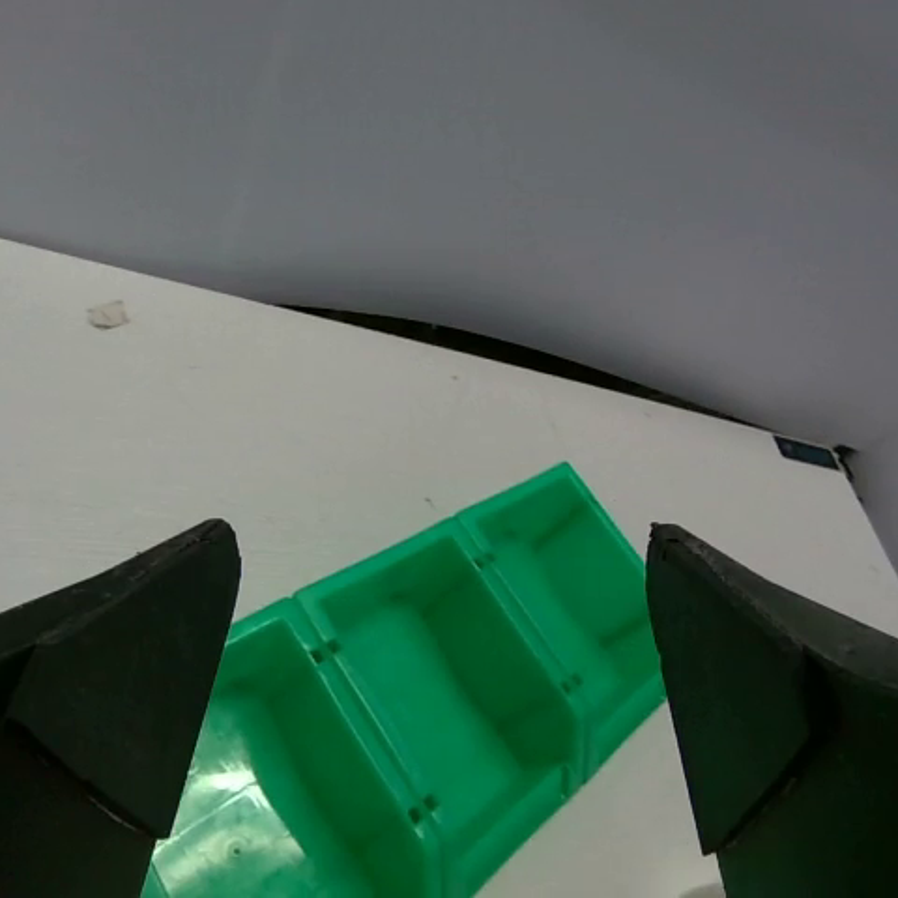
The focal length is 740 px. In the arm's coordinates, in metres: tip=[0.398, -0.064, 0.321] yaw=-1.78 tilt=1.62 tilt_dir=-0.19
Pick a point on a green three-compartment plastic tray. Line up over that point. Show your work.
Green three-compartment plastic tray: at (418, 706)
Where the gripper would land: (156, 866)
Offset right in the image: about 0.130 m
Offset up in the image: about 0.104 m
Image right, in the arm's axes = (cos(yaw), sin(yaw)) = (cos(-1.78), sin(-1.78)) = (-0.208, -0.978)
Image up, in the arm's axes = (-sin(yaw), cos(yaw)) = (0.978, -0.208)
Move = offset right * image right + offset up * image up = 0.130 * (-0.208, -0.978) + 0.104 * (0.978, -0.208) = (0.075, -0.149) m
Goal = tip + move = (0.398, -0.064) + (0.075, -0.149) = (0.473, -0.213) m
Length of the move = sqrt(0.075^2 + (-0.149)^2) = 0.167 m
Lined up to begin with (within 0.02 m)? 0.167 >= 0.02, so no
